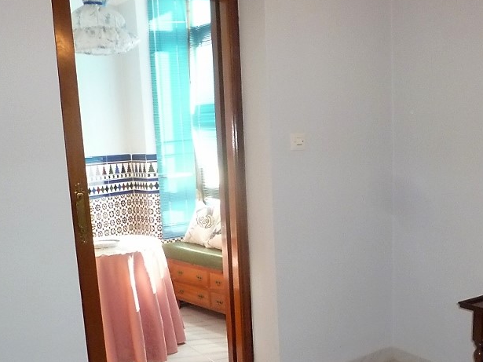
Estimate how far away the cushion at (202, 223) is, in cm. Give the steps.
Edges: (217, 199), (198, 245)
True size ≈ 43.4 cm
Size in the image = √((217 − 198)² + (245 − 199)²) = 50 px
Focal length ≈ 560 px
Depth = focal length × true size ÷ size in the image = 560 × 43.4 ÷ 50 = 486.1 cm
